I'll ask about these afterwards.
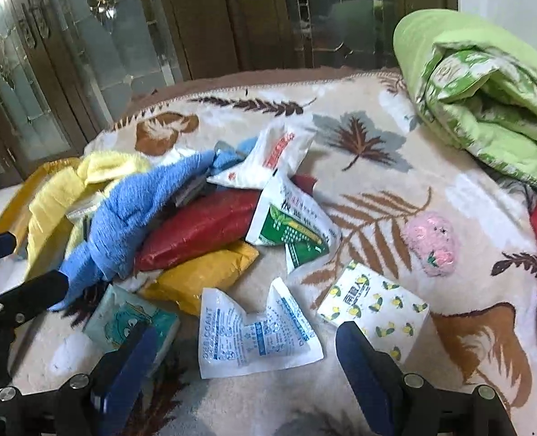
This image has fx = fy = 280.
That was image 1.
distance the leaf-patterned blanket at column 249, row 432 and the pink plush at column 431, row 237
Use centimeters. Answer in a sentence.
The distance is about 20.0 cm.

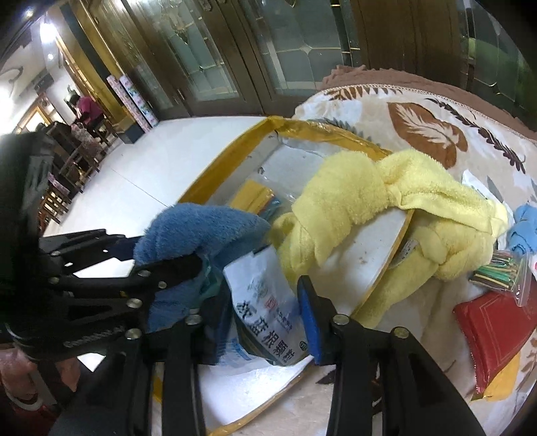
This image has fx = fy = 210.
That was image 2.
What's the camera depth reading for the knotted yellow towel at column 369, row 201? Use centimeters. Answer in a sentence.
The depth is 13.8 cm.

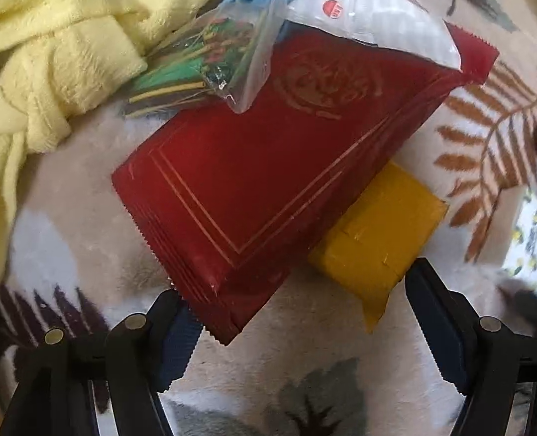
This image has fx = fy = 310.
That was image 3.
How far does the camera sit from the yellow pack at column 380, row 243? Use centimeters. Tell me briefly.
10.1 cm or so.

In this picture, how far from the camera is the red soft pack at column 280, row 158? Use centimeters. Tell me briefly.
9.1 cm from the camera.

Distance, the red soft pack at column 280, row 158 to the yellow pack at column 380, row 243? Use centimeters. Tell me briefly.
Around 4.5 cm.

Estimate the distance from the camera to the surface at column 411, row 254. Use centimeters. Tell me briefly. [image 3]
About 9.9 cm.

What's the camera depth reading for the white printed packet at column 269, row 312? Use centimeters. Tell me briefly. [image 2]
About 8.9 cm.

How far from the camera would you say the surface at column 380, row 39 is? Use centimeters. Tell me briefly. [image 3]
Close to 9.3 cm.

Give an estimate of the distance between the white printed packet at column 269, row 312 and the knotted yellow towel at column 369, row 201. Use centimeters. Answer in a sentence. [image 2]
I'd say 10.6 cm.

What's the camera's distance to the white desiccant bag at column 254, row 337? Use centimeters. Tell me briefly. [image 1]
16.5 cm or so.

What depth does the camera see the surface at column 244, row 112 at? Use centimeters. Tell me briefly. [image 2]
About 122.6 cm.

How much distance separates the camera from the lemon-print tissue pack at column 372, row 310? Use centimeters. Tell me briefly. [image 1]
17.1 cm.

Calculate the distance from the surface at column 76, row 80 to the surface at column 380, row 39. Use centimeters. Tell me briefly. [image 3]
About 11.3 cm.

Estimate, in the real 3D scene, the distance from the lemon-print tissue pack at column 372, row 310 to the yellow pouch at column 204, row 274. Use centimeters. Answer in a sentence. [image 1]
They're about 12.3 cm apart.

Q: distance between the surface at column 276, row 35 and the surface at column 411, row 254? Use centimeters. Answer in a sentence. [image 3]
They're about 9.1 cm apart.

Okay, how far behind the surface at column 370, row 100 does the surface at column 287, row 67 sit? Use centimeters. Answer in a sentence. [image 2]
The surface at column 287, row 67 is farther by 53.4 cm.

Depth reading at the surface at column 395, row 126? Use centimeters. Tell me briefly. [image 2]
Roughly 21.0 cm from the viewpoint.

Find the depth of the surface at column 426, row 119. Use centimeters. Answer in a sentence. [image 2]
That's 19.4 cm.

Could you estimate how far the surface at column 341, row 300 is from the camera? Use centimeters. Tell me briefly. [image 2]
14.1 cm from the camera.

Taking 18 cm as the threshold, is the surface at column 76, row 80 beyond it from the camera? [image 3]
No

